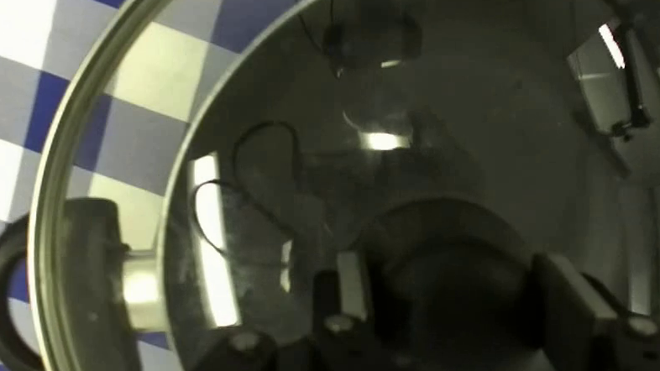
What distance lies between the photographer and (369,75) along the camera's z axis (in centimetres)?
21.6

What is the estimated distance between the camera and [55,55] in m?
0.330

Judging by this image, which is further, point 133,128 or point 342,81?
point 133,128

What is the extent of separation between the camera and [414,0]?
21.6 cm

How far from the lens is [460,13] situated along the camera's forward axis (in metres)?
0.216

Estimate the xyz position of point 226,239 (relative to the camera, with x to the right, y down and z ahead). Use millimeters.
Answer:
(-36, 19, 216)

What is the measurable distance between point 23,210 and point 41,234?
0.517 ft

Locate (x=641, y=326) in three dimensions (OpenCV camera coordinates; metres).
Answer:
(0.063, 0.029, 0.123)

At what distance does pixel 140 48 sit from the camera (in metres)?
0.327

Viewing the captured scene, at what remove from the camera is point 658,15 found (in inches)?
8.51

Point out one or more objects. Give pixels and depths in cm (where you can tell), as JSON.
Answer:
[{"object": "dark knob", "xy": [468, 316], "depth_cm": 15.3}, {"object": "side handle", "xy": [91, 298]}]

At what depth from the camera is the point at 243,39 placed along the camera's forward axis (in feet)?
1.063

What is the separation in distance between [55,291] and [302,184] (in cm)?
9.2

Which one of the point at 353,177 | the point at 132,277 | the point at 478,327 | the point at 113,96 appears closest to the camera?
the point at 478,327

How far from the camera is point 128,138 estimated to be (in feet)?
1.102

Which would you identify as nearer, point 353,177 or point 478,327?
point 478,327
